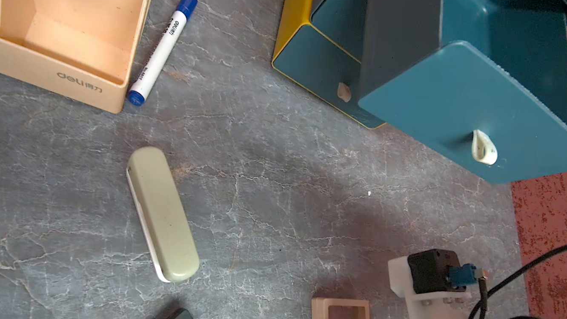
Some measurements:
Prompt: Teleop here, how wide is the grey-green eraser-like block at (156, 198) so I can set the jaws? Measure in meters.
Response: 0.03 meters

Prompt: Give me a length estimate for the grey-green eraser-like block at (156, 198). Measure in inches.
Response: 4 inches

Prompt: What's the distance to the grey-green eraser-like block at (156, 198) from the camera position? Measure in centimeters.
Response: 23 centimeters

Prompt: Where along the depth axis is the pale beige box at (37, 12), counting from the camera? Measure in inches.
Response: 10 inches

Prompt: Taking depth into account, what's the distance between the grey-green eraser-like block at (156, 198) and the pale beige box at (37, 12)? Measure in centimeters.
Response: 18 centimeters

